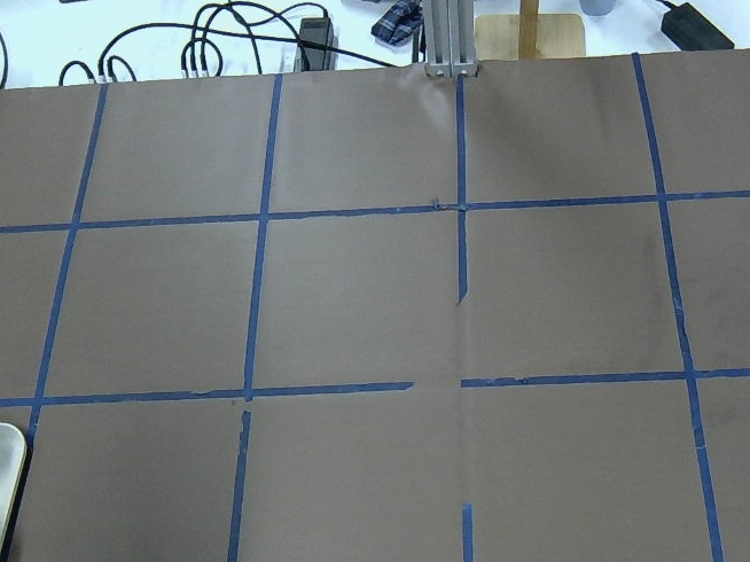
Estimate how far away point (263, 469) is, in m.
0.857
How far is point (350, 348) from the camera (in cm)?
91.0
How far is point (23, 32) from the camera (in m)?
1.268
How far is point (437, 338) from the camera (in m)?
0.910
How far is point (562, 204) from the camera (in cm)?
97.8
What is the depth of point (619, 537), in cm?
80.2
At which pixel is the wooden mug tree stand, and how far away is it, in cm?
(529, 33), 114.1 cm
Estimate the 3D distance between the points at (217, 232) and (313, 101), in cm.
23.2
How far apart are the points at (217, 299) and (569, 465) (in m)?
0.454
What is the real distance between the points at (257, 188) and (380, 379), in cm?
31.4
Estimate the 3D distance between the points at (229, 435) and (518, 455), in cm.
31.4
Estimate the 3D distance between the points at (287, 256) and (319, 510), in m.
0.323
